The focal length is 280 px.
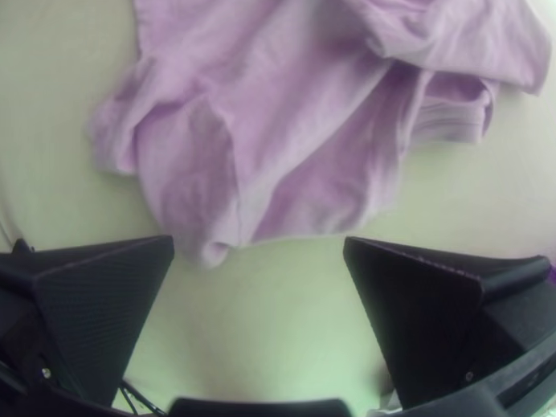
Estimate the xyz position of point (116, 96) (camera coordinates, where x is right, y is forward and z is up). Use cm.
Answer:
(-12.3, 17.0, 8.2)

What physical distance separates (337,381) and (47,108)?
1.249ft

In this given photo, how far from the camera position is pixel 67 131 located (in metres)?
0.181

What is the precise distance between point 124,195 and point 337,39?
191mm

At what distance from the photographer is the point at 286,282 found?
20.1 centimetres

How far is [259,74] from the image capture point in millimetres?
163

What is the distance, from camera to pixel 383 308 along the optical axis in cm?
8.2

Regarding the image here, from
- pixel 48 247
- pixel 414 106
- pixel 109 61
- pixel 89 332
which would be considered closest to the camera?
pixel 89 332

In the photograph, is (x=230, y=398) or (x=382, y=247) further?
(x=230, y=398)

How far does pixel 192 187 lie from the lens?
0.161 m

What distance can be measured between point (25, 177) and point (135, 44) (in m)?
0.188

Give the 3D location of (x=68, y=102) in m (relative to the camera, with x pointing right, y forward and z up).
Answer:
(-0.181, 0.174, 0.086)

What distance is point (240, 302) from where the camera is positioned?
0.209 m

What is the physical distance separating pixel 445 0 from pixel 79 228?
33.4 centimetres

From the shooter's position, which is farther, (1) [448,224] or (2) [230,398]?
(2) [230,398]

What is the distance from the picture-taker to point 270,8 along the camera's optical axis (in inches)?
5.93

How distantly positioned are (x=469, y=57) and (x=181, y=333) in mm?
309

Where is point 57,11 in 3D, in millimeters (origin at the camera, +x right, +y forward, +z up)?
(-216, 149, 184)

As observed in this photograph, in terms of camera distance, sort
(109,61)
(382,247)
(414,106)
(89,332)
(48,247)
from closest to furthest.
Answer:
(89,332) < (382,247) < (414,106) < (109,61) < (48,247)

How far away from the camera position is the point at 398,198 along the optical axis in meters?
0.181

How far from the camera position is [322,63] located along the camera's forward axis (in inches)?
6.05

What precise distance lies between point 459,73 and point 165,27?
207mm

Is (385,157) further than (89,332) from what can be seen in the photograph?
Yes
